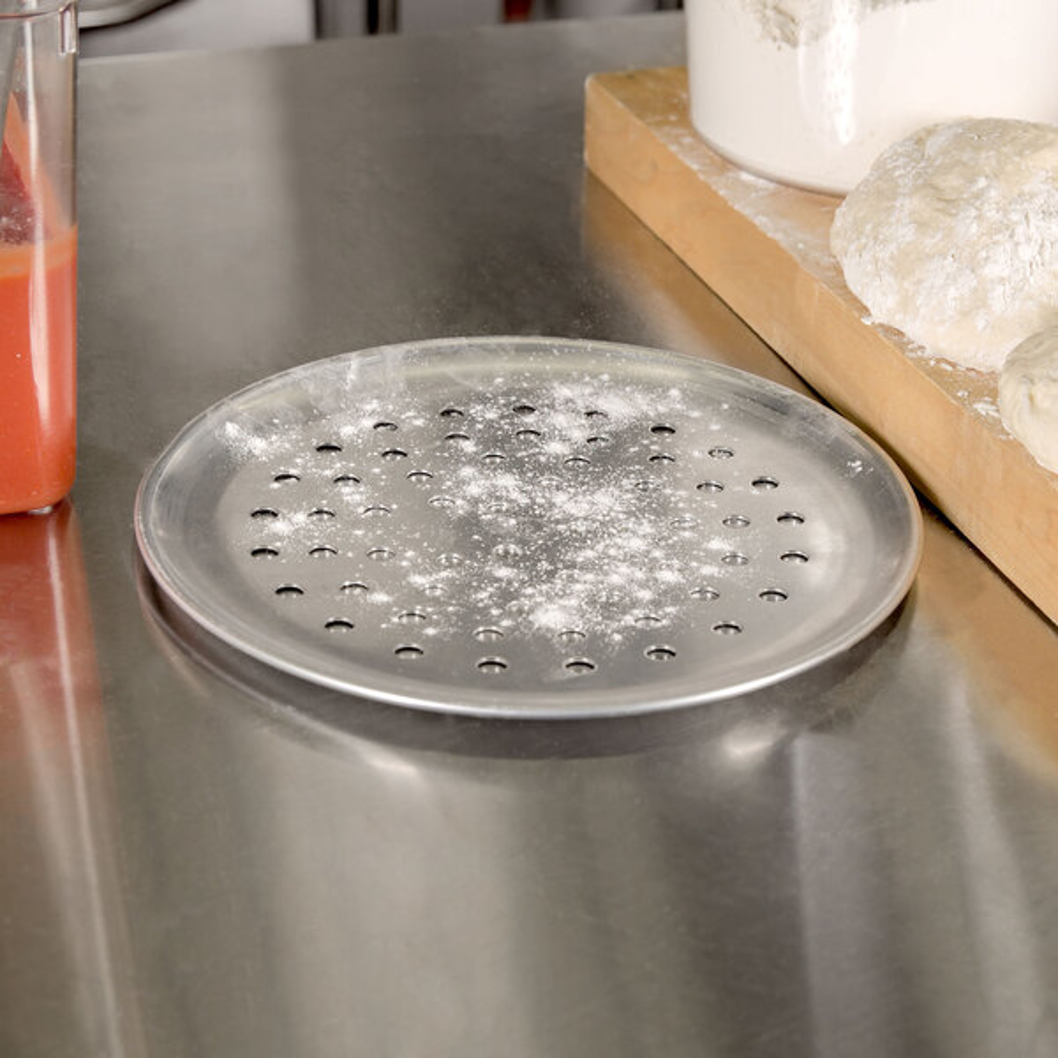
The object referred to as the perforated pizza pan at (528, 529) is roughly 0.300 m long.
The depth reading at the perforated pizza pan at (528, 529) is 0.985 m.
